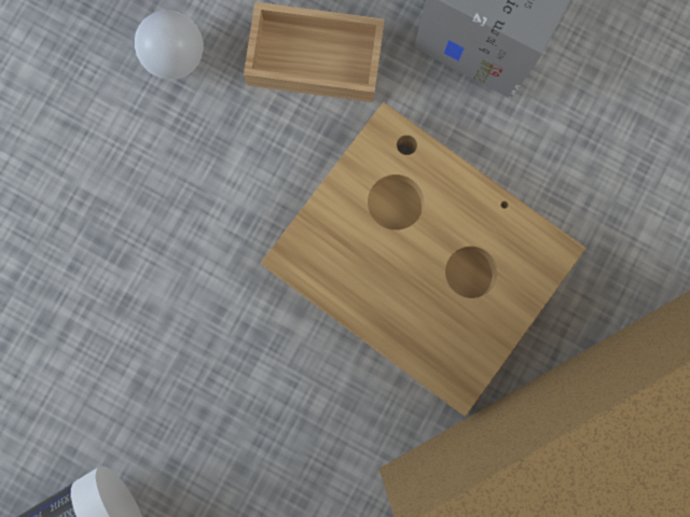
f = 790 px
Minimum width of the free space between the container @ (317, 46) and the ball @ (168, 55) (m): 0.027 m
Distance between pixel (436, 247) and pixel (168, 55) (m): 0.189 m
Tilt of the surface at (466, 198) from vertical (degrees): 90 deg
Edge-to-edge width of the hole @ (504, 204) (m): 0.005 m
